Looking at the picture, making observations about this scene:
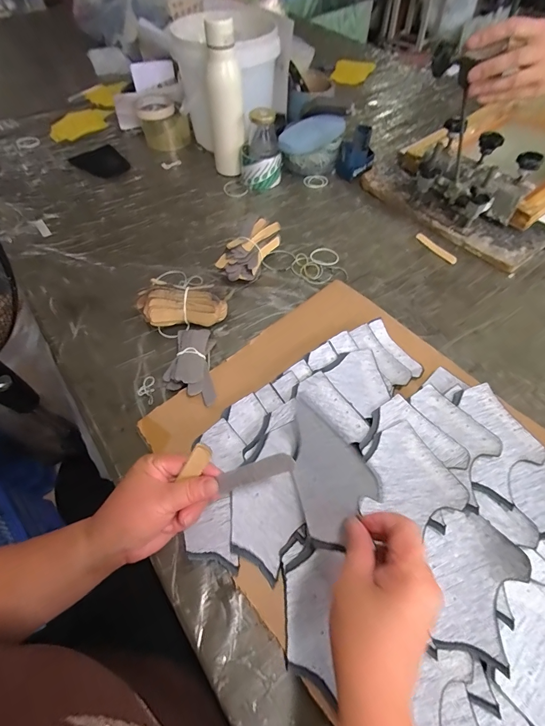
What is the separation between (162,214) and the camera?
682 mm

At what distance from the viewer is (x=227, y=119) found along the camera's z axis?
2.268ft

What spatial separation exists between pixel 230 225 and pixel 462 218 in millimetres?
414

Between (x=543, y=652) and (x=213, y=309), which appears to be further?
(x=213, y=309)

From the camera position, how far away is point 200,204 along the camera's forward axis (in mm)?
707

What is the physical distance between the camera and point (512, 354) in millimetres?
495

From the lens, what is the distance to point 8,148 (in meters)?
0.811

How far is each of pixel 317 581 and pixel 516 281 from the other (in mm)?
538

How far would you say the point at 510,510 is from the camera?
0.345 m

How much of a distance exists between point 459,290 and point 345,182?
33.5 centimetres

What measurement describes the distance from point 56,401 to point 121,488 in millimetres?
593

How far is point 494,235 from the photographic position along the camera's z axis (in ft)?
2.024

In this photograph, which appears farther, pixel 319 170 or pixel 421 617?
pixel 319 170

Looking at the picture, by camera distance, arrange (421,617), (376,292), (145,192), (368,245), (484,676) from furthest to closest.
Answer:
(145,192) → (368,245) → (376,292) → (484,676) → (421,617)

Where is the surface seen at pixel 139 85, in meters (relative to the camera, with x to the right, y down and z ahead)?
(-0.323, -0.677, 0.871)

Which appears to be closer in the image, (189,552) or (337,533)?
(337,533)

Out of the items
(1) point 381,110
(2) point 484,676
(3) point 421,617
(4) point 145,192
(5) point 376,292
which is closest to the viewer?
(3) point 421,617

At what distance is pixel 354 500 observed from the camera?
0.292m

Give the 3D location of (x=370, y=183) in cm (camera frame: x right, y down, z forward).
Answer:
(19.4, -35.5, 70.9)

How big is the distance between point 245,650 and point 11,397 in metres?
0.640

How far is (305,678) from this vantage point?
29.8cm

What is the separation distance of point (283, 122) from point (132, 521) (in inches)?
32.25

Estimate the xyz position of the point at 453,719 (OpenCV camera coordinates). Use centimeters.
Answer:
(14.0, 27.6, 27.7)
